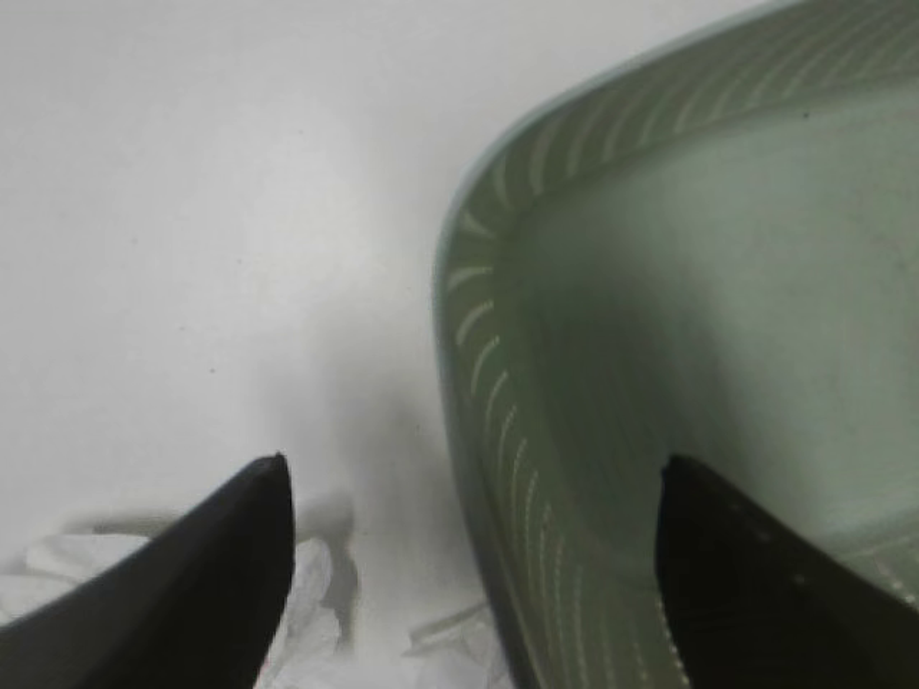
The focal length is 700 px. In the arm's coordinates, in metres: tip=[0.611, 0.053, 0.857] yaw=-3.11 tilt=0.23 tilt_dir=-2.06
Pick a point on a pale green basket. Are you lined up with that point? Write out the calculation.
Pale green basket: at (678, 272)
Going straight down, the gripper lands at: (440, 397)
Error right in the picture ~ 0.062 m
Error up in the picture ~ 0.036 m
Picture right, in the arm's axes = (cos(yaw), sin(yaw)) = (cos(-3.11), sin(-3.11)) = (-1.000, -0.032)
Picture up, in the arm's axes = (-sin(yaw), cos(yaw)) = (0.032, -1.000)
Move = error right * picture right + error up * picture up = 0.062 * (-1.000, -0.032) + 0.036 * (0.032, -1.000) = (-0.061, -0.038) m
Target = tip + move = (0.611, 0.053) + (-0.061, -0.038) = (0.550, 0.015) m
Distance to move = sqrt((-0.061)**2 + (-0.038)**2) = 0.072 m
Lined up (within 0.02 m)? 0.072 >= 0.02, so no
